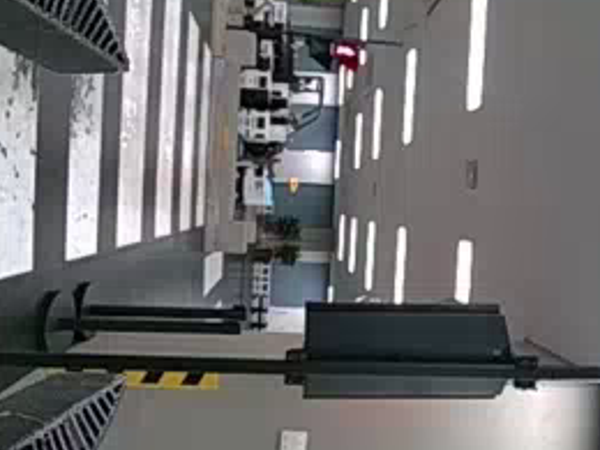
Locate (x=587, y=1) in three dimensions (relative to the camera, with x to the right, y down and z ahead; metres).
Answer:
(1.609, -1.257, 2.727)

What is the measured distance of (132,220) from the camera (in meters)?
3.482

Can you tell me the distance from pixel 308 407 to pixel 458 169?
10.088ft

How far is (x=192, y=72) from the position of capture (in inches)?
201.79

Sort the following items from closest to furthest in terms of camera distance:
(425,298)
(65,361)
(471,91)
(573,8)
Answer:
(65,361) → (573,8) → (471,91) → (425,298)

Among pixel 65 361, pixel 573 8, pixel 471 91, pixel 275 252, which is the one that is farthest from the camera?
pixel 275 252

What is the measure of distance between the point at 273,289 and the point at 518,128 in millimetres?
10764

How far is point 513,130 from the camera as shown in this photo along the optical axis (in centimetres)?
357.6

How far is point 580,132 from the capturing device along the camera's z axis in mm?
2731

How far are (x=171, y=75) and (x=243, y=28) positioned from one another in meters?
2.817

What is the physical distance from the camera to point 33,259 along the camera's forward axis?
2.166 metres

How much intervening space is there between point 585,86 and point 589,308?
121.3cm

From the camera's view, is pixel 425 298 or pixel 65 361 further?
pixel 425 298

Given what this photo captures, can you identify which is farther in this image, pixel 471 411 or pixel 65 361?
pixel 471 411

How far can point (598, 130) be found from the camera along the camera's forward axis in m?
2.573

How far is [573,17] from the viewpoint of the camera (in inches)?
112.54

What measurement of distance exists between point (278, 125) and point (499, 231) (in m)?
6.711

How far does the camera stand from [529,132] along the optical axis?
3338 mm

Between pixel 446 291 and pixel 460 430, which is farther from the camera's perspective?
pixel 446 291

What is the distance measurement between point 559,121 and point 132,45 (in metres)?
2.714

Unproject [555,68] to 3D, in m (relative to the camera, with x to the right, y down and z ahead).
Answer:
(1.584, -0.977, 3.042)

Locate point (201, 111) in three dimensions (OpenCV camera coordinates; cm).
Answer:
(-113.9, -131.7, 582.3)

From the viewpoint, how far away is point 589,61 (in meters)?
2.680
